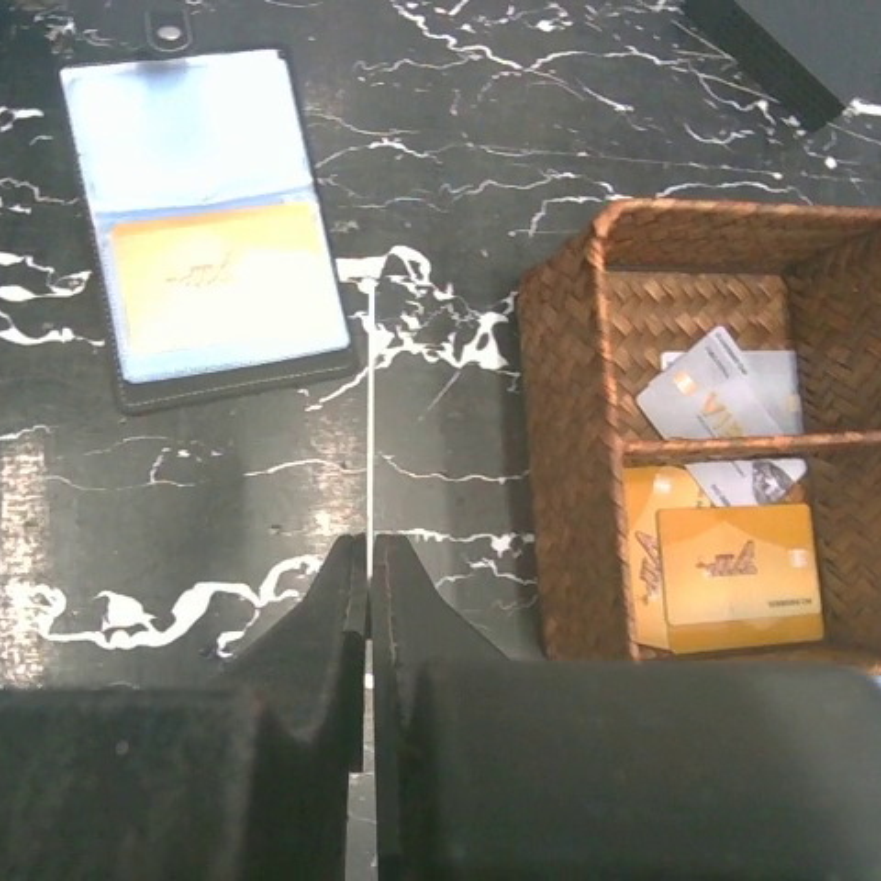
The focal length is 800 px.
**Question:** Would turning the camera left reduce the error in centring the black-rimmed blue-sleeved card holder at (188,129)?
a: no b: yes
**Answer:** b

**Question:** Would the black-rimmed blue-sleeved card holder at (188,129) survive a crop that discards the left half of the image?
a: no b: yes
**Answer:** a

